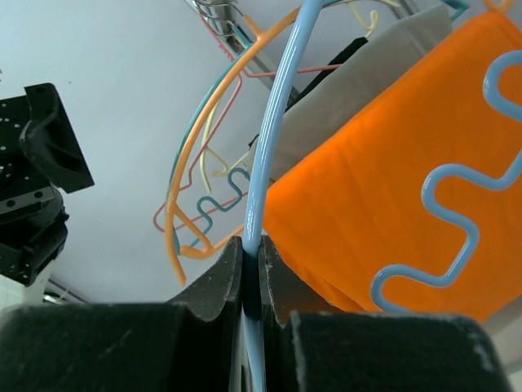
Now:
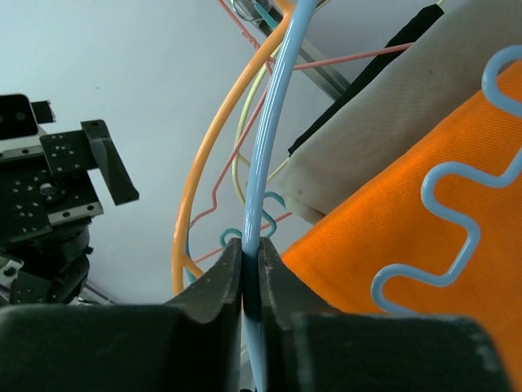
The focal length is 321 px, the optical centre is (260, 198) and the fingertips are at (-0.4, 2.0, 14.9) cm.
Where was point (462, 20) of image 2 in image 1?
[373, 51]
